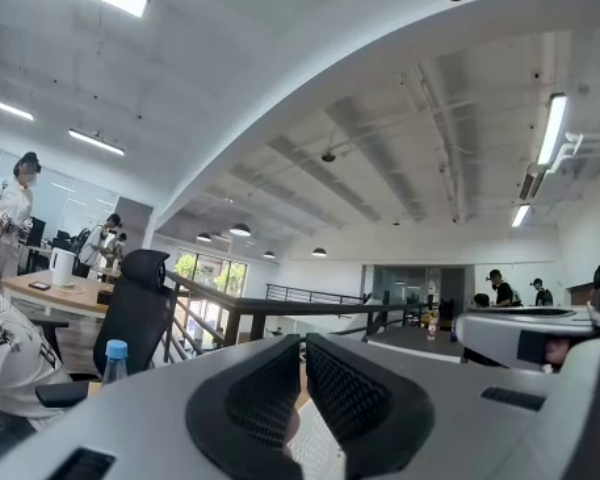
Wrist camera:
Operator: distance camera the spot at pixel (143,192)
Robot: About 407.0 cm.
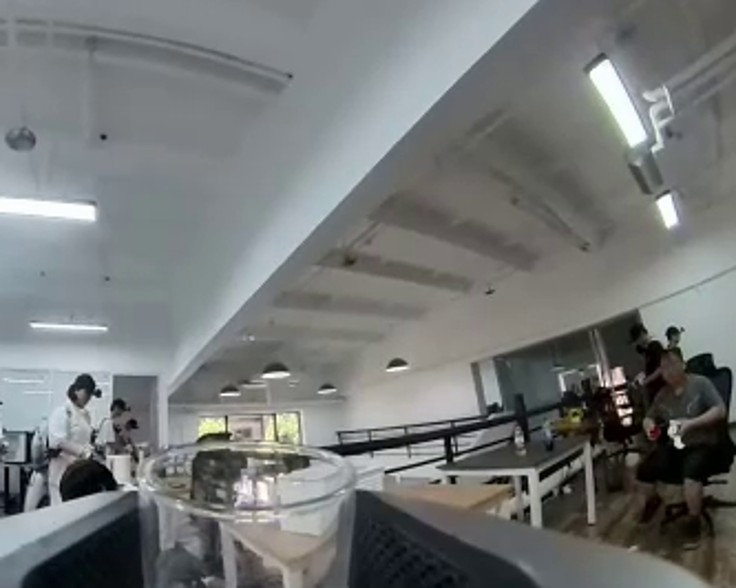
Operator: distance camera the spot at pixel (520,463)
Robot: About 218.5 cm.
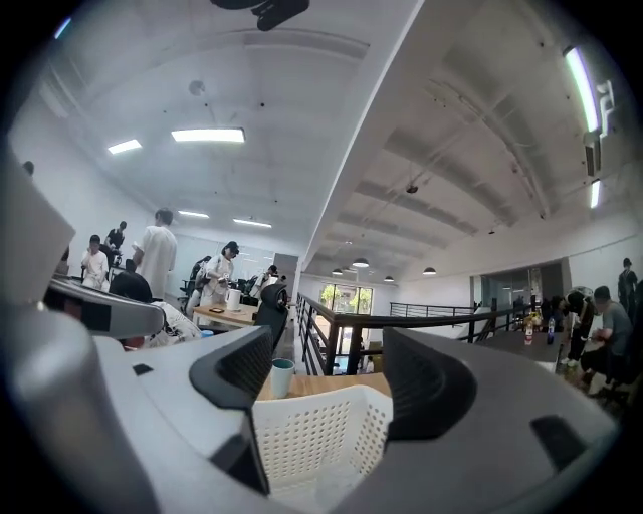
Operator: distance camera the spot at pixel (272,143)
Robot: About 248.2 cm.
